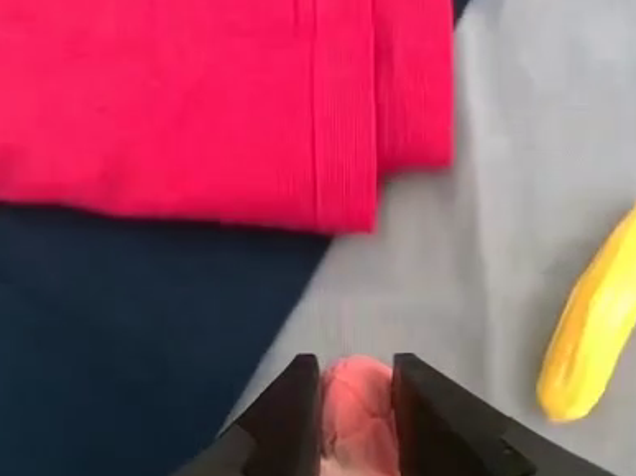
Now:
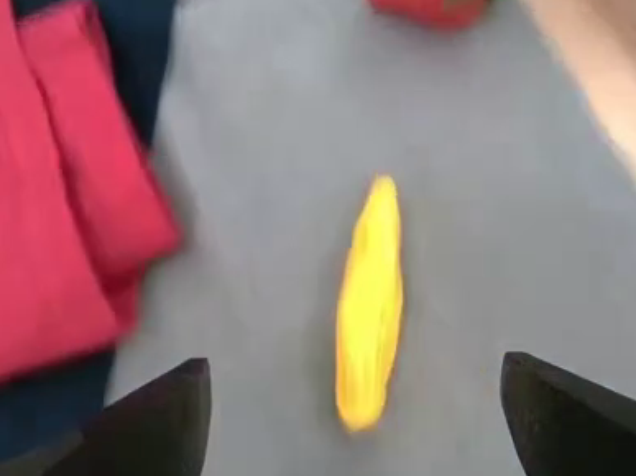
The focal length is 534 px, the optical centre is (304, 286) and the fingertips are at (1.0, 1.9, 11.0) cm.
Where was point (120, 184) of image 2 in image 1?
[425, 85]
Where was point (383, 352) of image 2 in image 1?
[612, 360]
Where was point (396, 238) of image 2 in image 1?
out of view
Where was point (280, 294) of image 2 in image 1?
[514, 258]
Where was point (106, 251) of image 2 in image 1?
[383, 142]
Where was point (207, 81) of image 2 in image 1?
[511, 25]
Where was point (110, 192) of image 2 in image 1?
[411, 87]
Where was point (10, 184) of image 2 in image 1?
[301, 29]
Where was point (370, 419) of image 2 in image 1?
[573, 415]
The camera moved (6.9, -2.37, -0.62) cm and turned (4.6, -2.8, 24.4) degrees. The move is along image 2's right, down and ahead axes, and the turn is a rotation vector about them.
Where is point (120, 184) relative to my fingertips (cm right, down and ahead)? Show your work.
Match in image 1: (425, 85)
Lens distortion: small
With the camera's turn undone = (425, 85) rotated by (-4.6, 2.8, -24.4) degrees = (364, 94)
Shift in x = 364 - 120 = 244 px
Pixels from centre = 364 - 304 = 60 px
Depth = (focal length * move right - pixels from centre * move ahead) / shift = (534 * 6.9 - 60 * (-0.62)) / 244 = (3684.6 - (-37.2)) / 244 = 3721.8 / 244 = 15.3 cm
Right of the camera = (x - centre x) * depth / focal length = (120 - 304) * 15.3 / 534 = -5.3 cm
Down from the camera = (y - centre y) * depth / focal length = (184 - 286) * 15.3 / 534 = -2.9 cm
From the fingertips = (right, down, depth) - fingertips = (-5.3, -2.9, 15.3) - (1.0, 1.9, 11.0) = (-6.3, -4.8, 4.3) cm
If I closed now, would that point be between the fingertips? no
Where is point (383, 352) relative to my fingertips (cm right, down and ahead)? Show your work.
Match in image 1: (612, 360)
Lens distortion: small
With the camera's turn undone = (612, 360) rotated by (-4.6, 2.8, -24.4) degrees = (661, 261)
Shift in x = 661 - 383 = 278 px
Pixels from centre = 661 - 304 = 357 px
Depth = (focal length * move right - pixels from centre * move ahead) / shift = (534 * 6.9 - 357 * (-0.62)) / 278 = (3684.6 - (-221.34)) / 278 = 3905.94 / 278 = 14.1 cm
Right of the camera = (x - centre x) * depth / focal length = (383 - 304) * 14.1 / 534 = 2.1 cm
Down from the camera = (y - centre y) * depth / focal length = (352 - 286) * 14.1 / 534 = 1.7 cm
From the fingertips = (right, down, depth) - fingertips = (2.1, 1.7, 14.1) - (1.0, 1.9, 11.0) = (1.1, -0.2, 3.1) cm
If I closed now, would that point be between the fingertips? no
